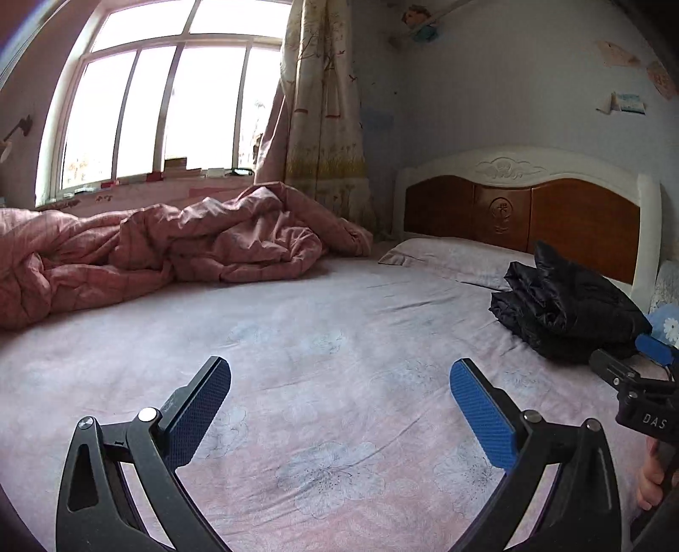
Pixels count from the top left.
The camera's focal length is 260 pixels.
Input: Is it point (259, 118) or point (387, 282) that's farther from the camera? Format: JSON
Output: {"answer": "point (259, 118)"}
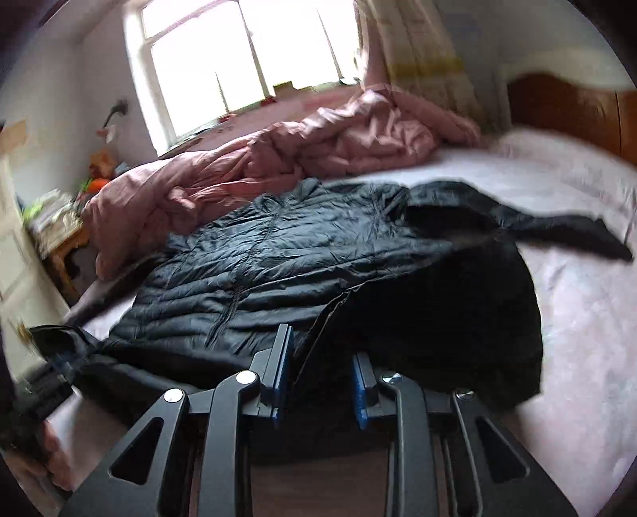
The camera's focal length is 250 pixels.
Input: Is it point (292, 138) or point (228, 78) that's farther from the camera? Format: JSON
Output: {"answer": "point (228, 78)"}
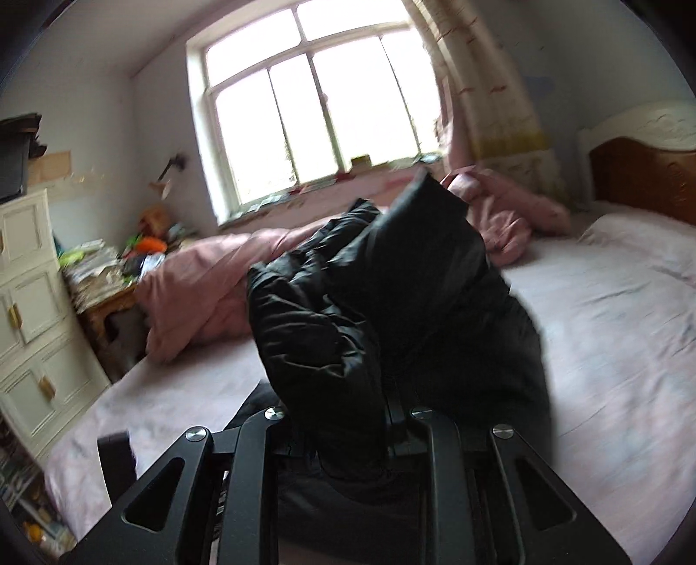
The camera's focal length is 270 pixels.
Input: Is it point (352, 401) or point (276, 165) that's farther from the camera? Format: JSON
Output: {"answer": "point (276, 165)"}
